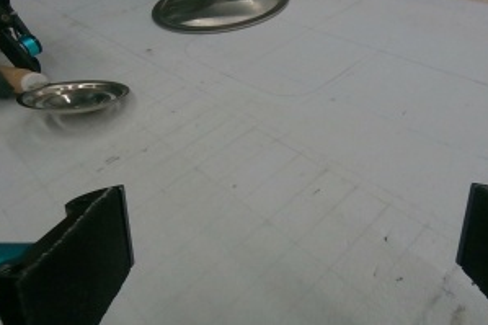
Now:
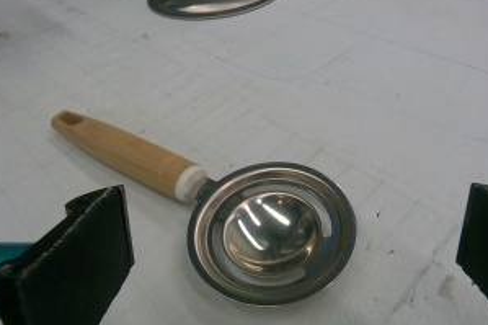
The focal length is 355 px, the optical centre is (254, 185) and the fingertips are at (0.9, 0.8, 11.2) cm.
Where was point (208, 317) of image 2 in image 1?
out of view
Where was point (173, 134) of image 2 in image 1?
[177, 153]
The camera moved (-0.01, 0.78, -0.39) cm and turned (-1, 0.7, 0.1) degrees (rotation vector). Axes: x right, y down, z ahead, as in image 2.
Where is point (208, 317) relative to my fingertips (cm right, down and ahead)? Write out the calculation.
Match in image 1: out of view, so can't triangulate
Estimated depth ~ 14.2 cm
Right of the camera = (x - centre x) * depth / focal length = (208 - 254) * 14.2 / 355 = -1.8 cm
Down from the camera = (y - centre y) * depth / focal length = (317 - 185) * 14.2 / 355 = 5.3 cm
From the fingertips = (right, down, depth) - fingertips = (-1.8, 5.3, 14.2) - (0.9, 0.8, 11.2) = (-2.7, 4.5, 3.0) cm
If I closed now, would that point be between the fingertips? no
